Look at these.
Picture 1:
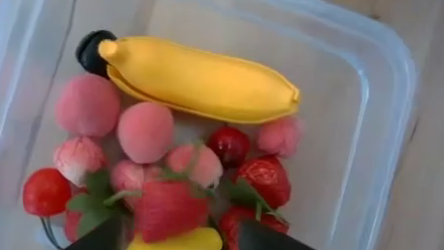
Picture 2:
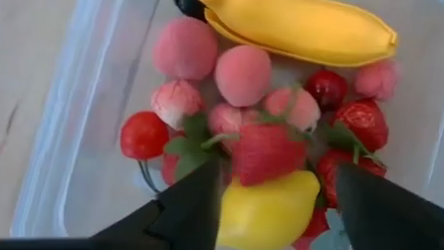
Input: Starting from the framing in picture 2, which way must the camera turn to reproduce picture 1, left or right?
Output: right
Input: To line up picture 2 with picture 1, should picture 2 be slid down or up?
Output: down
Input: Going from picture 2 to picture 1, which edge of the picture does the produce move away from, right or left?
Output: right
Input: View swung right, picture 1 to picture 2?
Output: no
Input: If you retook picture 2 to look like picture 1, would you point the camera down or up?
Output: up
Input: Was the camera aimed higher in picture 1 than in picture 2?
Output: yes
